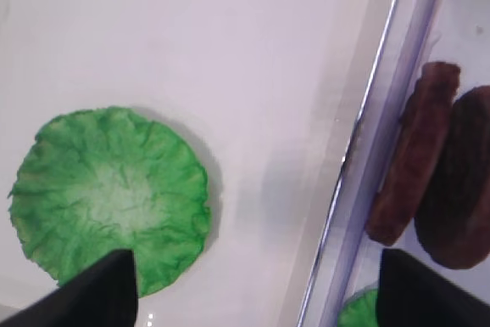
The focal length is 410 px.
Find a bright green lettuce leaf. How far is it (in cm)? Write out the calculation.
Location: (109, 180)
Endpoints: (14, 184), (209, 213)
Size in the image = sqrt((209 - 14)^2 + (213 - 184)^2) = 197 px
Actual size ≈ 11.8 cm
Distance from the camera = focal length * actual size / size in the image = 410 * 11.8 / 197 = 24.6 cm
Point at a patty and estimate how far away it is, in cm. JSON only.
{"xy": [475, 191], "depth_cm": 17.5}
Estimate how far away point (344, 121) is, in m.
0.261
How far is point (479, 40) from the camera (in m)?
0.247
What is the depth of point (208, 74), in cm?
26.1
